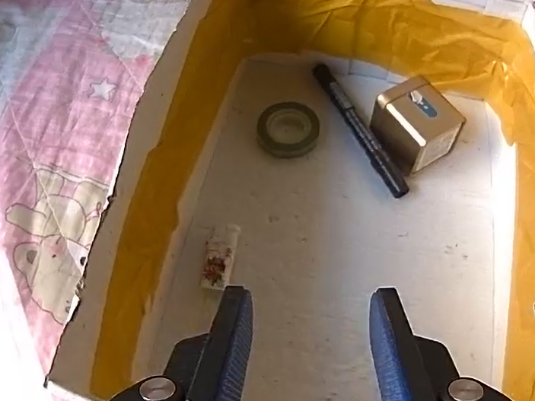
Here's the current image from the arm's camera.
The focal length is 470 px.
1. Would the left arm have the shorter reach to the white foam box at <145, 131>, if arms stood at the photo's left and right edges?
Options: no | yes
yes
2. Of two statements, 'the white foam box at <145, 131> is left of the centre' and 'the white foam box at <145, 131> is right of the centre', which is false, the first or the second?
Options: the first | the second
the second
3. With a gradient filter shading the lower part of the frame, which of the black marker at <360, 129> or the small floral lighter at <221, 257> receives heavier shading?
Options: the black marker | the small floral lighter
the small floral lighter
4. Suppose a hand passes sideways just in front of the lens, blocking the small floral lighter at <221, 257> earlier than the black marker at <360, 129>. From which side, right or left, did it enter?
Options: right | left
left
